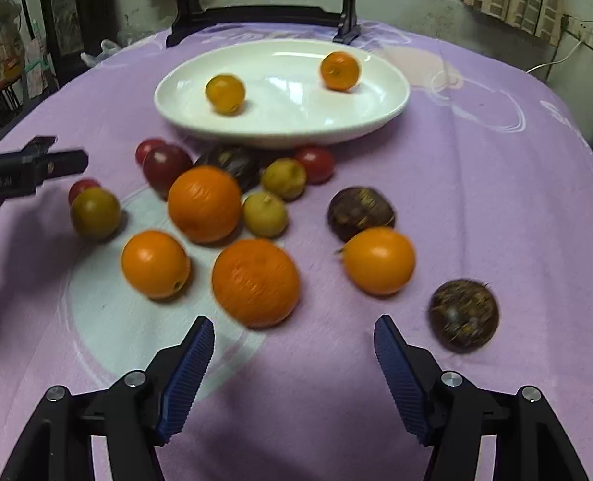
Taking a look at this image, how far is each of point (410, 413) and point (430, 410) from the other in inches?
0.40

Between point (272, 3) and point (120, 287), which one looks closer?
point (120, 287)

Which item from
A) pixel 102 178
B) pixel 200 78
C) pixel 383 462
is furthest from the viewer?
pixel 200 78

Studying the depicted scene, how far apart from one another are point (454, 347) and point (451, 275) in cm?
4.9

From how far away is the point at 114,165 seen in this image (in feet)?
0.759

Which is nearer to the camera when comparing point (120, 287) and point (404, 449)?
point (404, 449)

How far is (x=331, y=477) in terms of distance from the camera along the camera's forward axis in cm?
10.1

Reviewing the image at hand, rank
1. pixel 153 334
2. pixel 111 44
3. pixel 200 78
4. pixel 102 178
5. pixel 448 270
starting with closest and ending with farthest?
pixel 153 334
pixel 448 270
pixel 102 178
pixel 200 78
pixel 111 44

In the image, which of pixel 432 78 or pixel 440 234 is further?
pixel 432 78

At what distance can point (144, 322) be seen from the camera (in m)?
0.147

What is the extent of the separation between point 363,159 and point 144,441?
0.228 meters

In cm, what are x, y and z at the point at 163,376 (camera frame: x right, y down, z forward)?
(-4.0, 4.0, 7.5)

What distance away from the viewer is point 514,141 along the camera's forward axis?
0.250 meters

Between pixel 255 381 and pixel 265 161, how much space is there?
6.10 inches

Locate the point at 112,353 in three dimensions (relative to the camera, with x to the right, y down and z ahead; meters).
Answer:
(-0.103, 0.063, 0.134)

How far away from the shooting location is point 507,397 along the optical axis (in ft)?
0.211

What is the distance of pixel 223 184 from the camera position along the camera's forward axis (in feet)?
0.520

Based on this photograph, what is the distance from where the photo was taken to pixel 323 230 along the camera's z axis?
18.5 centimetres

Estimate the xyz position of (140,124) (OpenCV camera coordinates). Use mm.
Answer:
(-166, -125, 269)

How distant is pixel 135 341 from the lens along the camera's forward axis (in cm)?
14.0

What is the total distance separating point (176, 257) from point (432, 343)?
0.144 meters

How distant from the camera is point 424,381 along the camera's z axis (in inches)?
2.91

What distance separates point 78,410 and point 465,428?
0.107 m
